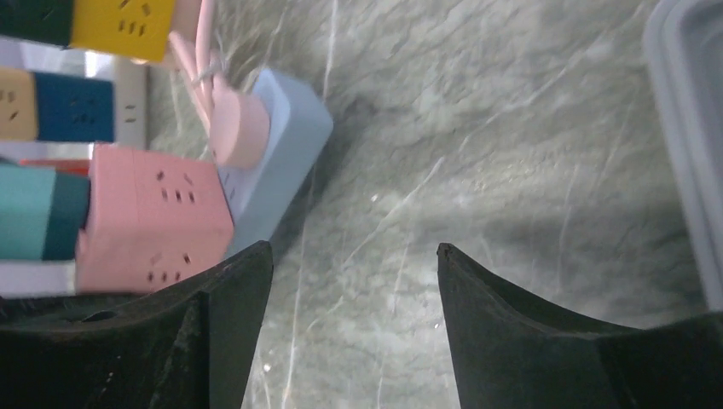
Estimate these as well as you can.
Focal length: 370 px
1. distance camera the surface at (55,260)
6.7 inches
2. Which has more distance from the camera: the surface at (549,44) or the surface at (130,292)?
the surface at (130,292)
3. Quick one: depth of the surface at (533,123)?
5.8 inches
